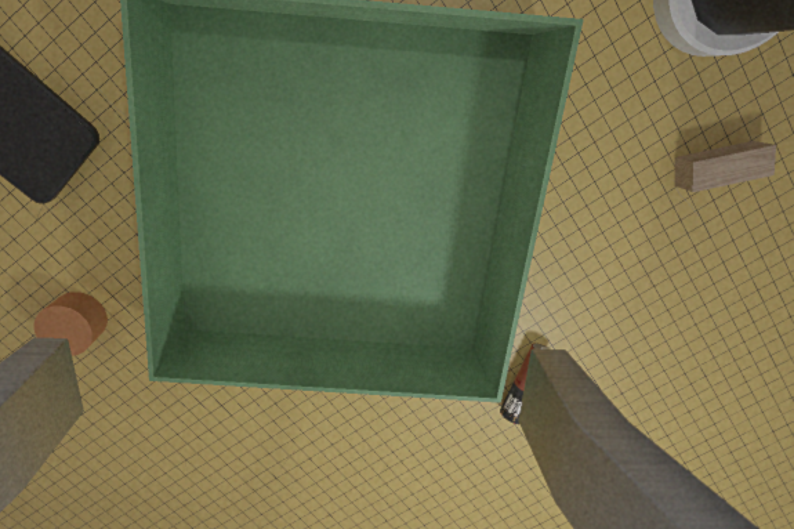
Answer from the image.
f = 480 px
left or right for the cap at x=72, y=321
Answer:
Left
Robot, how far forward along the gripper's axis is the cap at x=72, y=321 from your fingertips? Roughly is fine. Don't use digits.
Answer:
Twenty-four centimetres
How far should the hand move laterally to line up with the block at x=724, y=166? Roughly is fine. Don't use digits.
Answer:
Right twenty-seven centimetres
